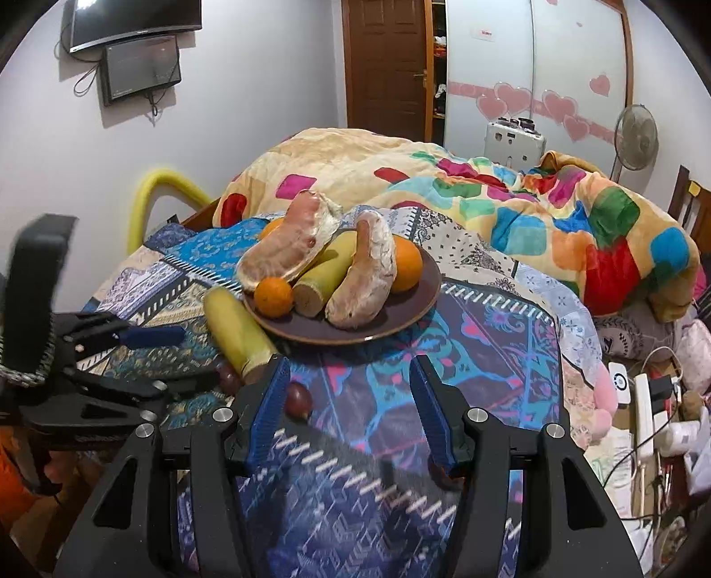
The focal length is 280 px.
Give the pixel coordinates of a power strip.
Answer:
(644, 410)

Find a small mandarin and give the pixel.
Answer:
(274, 297)

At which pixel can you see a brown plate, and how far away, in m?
(414,307), 0.232 m

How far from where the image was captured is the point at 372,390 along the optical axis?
0.187m

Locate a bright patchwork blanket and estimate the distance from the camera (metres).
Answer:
(535, 200), 0.565 metres

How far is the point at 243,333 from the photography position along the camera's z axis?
18.8 cm

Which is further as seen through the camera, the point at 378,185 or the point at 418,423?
the point at 378,185

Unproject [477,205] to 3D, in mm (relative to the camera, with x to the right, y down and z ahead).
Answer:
(251, -171, 510)

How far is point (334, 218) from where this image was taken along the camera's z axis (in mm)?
245

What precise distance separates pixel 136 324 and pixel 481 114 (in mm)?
2084

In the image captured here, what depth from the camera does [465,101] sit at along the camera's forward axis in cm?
147.6

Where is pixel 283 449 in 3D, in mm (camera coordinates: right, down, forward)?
(-45, 101, 149)

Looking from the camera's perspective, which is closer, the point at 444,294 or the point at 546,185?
the point at 444,294

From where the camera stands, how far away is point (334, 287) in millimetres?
242

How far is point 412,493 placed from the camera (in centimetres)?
12.8

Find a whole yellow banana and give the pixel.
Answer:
(237, 332)

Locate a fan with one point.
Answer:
[635, 137]

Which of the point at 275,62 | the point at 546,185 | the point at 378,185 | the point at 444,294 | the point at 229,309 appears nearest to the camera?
the point at 229,309

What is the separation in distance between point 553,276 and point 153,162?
1505 millimetres

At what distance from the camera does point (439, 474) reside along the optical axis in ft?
0.446

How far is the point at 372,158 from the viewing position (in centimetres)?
72.9

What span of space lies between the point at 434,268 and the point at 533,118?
1.912m

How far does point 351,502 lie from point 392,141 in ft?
3.309
